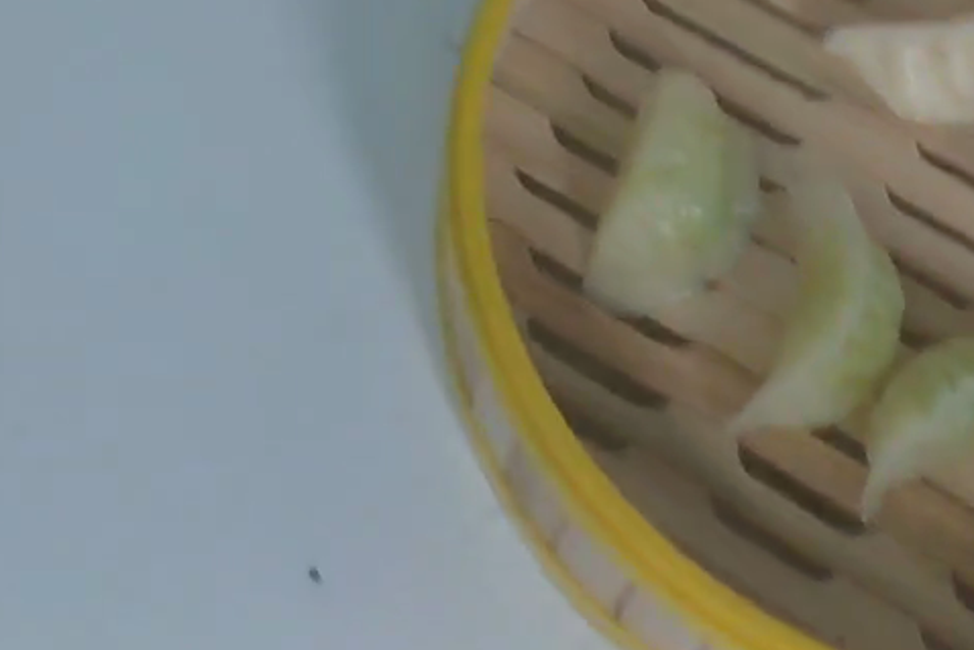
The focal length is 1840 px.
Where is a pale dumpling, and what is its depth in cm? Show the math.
Location: (962, 66)
Edge pixels: (946, 20), (967, 122)
Size in the image = √((967 - 946)² + (122 - 20)²) = 104 px
Physical size ≈ 2.4 cm
Depth = focal length · physical size / size in the image = 1840 · 2.4 / 104 = 42.5 cm
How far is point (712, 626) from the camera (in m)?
0.352
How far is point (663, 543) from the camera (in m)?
0.355
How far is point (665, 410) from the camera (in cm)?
40.2
